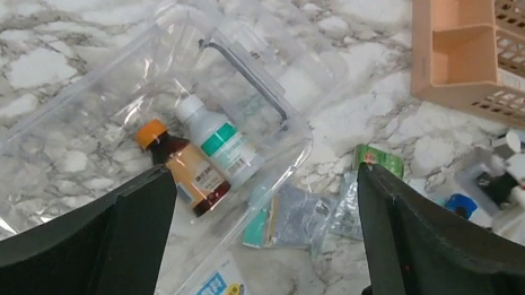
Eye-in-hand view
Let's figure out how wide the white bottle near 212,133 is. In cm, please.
3.7 centimeters
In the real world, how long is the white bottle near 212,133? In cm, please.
10.0 centimeters
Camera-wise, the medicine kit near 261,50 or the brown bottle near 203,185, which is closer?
the brown bottle
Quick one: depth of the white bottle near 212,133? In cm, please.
42.7 centimeters
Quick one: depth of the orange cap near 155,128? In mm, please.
416 millimeters
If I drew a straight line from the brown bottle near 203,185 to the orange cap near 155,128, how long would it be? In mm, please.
71 millimeters
